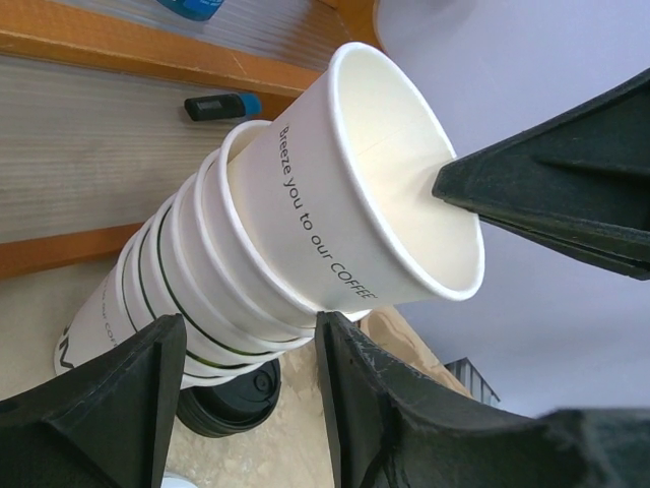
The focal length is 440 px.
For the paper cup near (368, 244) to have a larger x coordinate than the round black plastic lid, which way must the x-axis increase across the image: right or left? right
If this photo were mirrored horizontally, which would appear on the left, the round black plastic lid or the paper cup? the paper cup
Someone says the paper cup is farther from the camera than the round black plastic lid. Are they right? no
